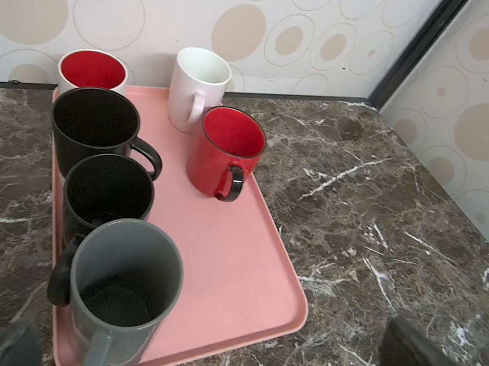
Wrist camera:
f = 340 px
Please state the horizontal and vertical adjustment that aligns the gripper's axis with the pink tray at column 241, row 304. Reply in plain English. The alignment correction needed for the pink tray at column 241, row 304 in gripper coordinates is 0.040 metres to the right and 0.229 metres down.
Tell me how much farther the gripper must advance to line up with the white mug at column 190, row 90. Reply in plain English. Roughly 0.386 metres ahead of the tips.
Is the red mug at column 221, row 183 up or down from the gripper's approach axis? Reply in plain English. To aim directly at the red mug at column 221, row 183, the end effector must shift, in its own frame, down.
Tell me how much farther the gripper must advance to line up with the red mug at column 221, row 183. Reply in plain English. Roughly 0.305 metres ahead of the tips.
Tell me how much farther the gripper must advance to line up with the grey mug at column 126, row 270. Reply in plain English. Roughly 0.176 metres ahead of the tips.
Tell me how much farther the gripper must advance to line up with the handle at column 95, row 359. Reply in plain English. Roughly 0.077 metres ahead of the tips.
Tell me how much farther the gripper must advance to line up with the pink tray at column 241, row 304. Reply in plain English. Roughly 0.203 metres ahead of the tips.
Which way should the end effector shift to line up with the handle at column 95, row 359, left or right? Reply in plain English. Should be left.
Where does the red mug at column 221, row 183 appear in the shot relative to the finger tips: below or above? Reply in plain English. The red mug at column 221, row 183 appears above the finger tips in the shot.
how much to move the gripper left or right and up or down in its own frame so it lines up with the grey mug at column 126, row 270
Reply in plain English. The in-plane displacement from the gripper axis to the grey mug at column 126, row 270 amounts to 0.073 metres to the left and 0.152 metres down.
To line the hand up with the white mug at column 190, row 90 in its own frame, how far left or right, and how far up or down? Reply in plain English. The sideways and vertical offset from the gripper's axis to the white mug at column 190, row 90 is 0.019 metres to the left and 0.057 metres down.
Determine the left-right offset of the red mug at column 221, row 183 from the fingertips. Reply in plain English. Should be 0.021 metres to the right.
